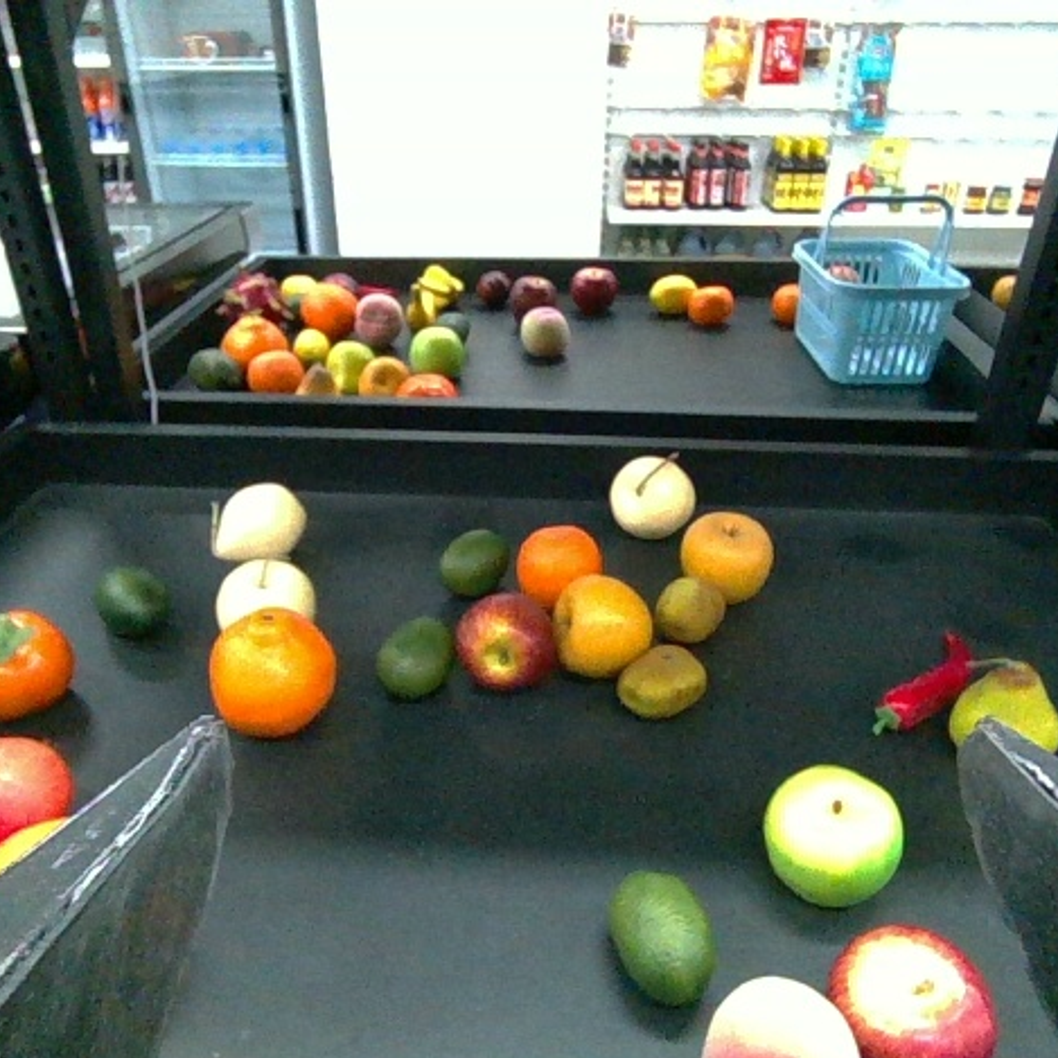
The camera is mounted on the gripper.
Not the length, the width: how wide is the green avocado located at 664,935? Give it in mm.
52 mm

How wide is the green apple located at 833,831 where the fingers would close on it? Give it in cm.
8.2 cm

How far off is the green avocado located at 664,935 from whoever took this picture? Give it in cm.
49.7 cm

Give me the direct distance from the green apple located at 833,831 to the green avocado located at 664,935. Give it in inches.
4.9 in

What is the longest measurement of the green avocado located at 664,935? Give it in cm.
7.4 cm

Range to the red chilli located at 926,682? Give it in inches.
27.9 in

